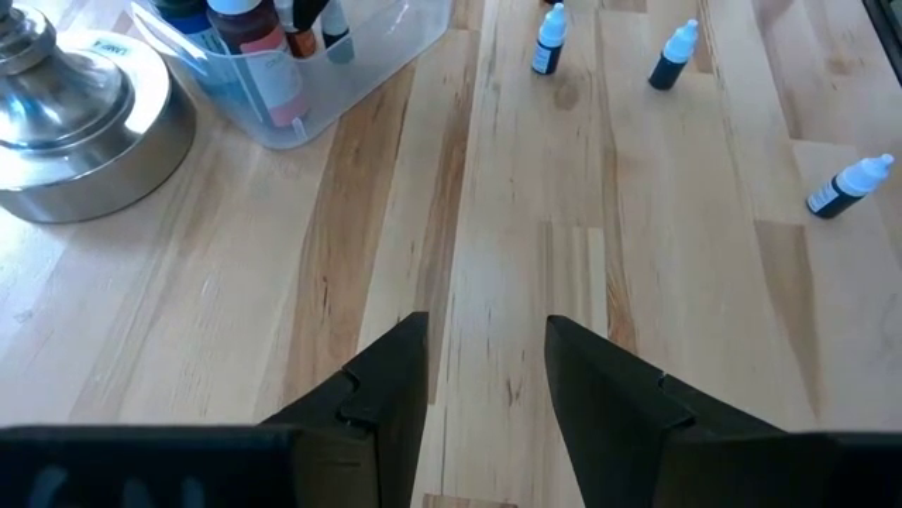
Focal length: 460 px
With respect to the gripper tips, the lateral displacement of the white cap at (681, 44) is 14.2 centimetres to the right.
The alignment correction needed for the bottle at (860, 178) in the gripper frame is 22.1 centimetres to the right and 1.1 centimetres up.
To face the white cap at (681, 44) head-on, the arm should shift in its camera frame up.
Along where the gripper points, the separation between its tips and the white cap at (681, 44) is 24.0 centimetres.
